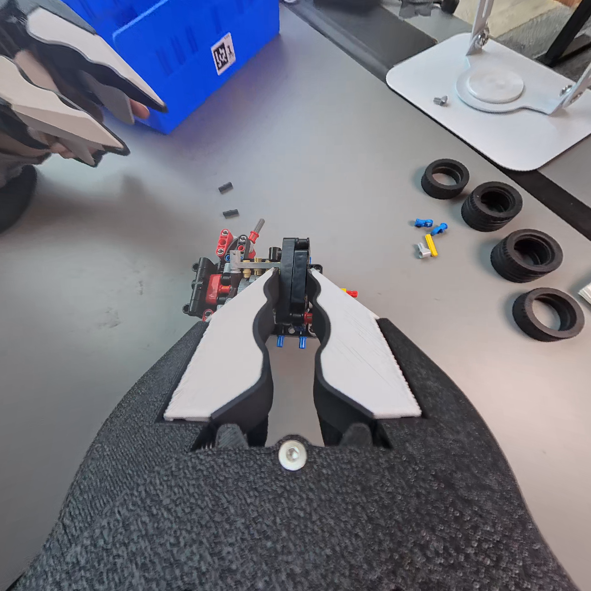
[request] Estimate the distance from the camera to the spot at <123, 31>. I need it in inches. No need to be exact. Tell me briefly.
[reply] 9 in or so.
[request] Say the depth of the spot at <113, 399>. I need it in inches. No need to be exact. Tell me briefly.
[reply] The depth is 8 in.
[request] Estimate how far the spot at <4, 386> lies from the spot at <283, 209> in the physical scene. I need it in inches. No need to be exact. Tell me briefly.
[reply] Looks like 12 in.
[request] Figure out the depth difference between the spot at <283, 209> and the closer spot at <252, 240>
I need it in inches. No need to be exact. Tell me briefly.
[reply] By about 3 in.
[request] Work out how far the spot at <123, 31> is from the spot at <252, 240>. I need it in inches. No need to be exact. Tell me briefly.
[reply] Approximately 10 in.
[request] Depth ordering question: the spot at <316, 174> in front of the spot at <337, 13> relative to the camera? Return a boolean.
[reply] True
